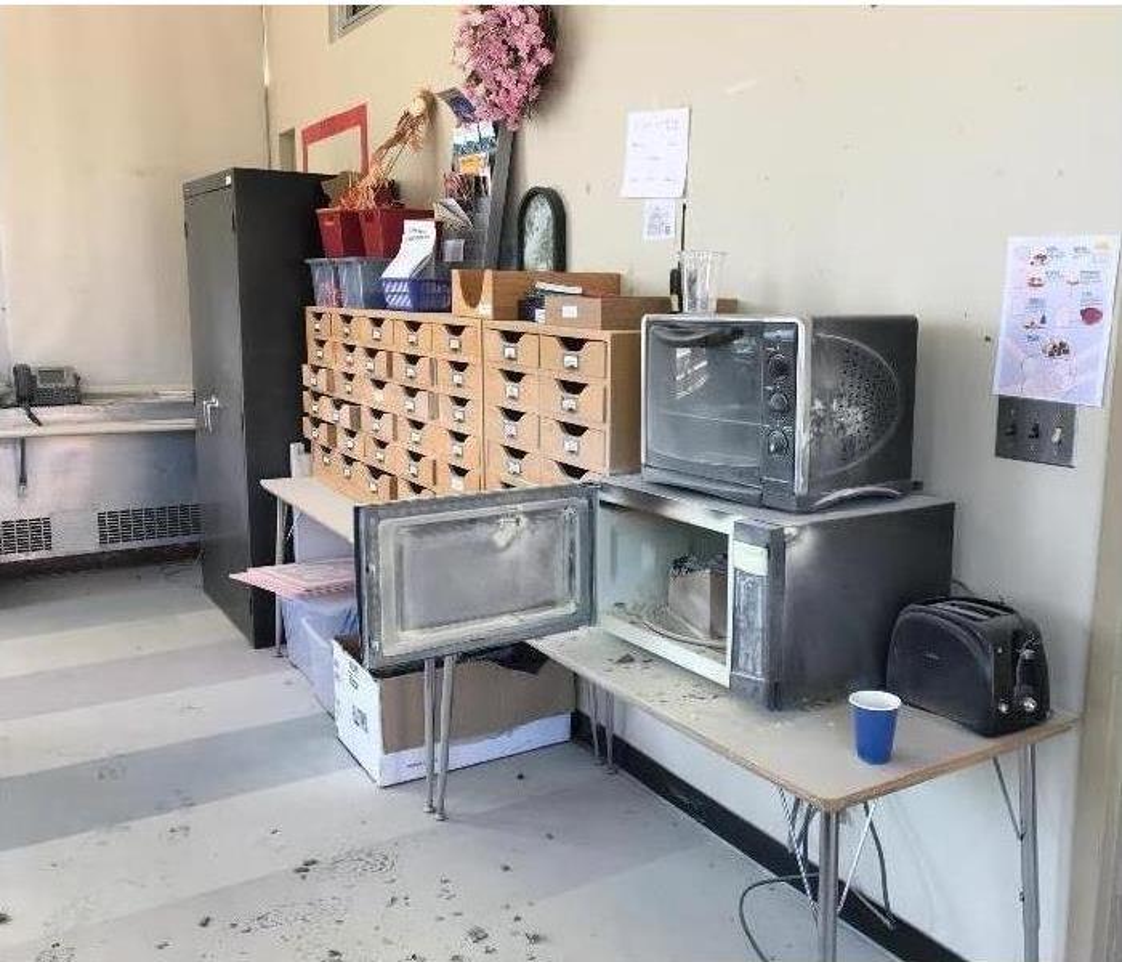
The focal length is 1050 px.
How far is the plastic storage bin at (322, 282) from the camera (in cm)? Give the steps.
Endpoints: (321, 257), (326, 307)
Physical size ~ 18.0 cm
Apparent size = sqrt((326 - 321)**2 + (307 - 257)**2) = 50 px
Distance from the camera = focal length * physical size / apparent size = 1050 * 18.0 / 50 = 378.0 cm
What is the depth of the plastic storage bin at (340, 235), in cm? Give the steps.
Endpoints: (339, 207), (339, 257)
Physical size ~ 17.5 cm
Apparent size = 257 - 207 = 50 px
Distance from the camera = focal length * physical size / apparent size = 1050 * 17.5 / 50 = 367.5 cm
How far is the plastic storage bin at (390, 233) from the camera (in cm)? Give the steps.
Endpoints: (359, 219), (433, 219)
Physical size ~ 24.5 cm
Apparent size = 433 - 359 = 74 px
Distance from the camera = focal length * physical size / apparent size = 1050 * 24.5 / 74 = 347.6 cm
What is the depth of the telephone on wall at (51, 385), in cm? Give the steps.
Endpoints: (12, 384), (81, 384)
Physical size ~ 30.9 cm
Apparent size = 81 - 12 = 69 px
Distance from the camera = focal length * physical size / apparent size = 1050 * 30.9 / 69 = 470.2 cm
